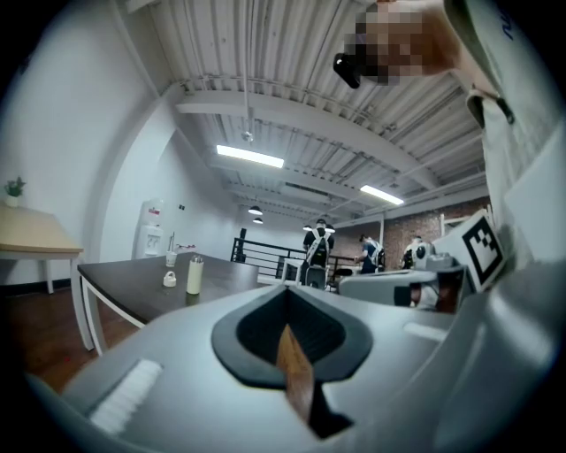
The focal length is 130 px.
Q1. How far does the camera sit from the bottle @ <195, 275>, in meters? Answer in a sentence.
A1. The distance from the camera to the bottle @ <195, 275> comes out to 0.50 m.

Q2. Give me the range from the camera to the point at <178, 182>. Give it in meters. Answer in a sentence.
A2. The z-distance from the camera to the point at <178, 182> is 2.19 m.

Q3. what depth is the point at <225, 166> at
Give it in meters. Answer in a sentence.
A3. The point at <225, 166> appears at a camera distance of 3.07 m.

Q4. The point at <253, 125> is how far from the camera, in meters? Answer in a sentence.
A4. By my estimate, the point at <253, 125> is 2.01 m from the camera.

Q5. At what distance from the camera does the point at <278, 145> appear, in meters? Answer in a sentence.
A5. The distance between the lens and the point at <278, 145> is 2.46 m.

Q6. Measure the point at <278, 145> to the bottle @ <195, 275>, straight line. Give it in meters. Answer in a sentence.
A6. The actual distance between the point at <278, 145> and the bottle @ <195, 275> is close to 2.65 m.

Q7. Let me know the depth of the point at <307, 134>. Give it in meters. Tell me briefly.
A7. The depth of the point at <307, 134> is 2.04 m.

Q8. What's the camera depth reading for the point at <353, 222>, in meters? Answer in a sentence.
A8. The camera is separated from the point at <353, 222> by 4.68 m.

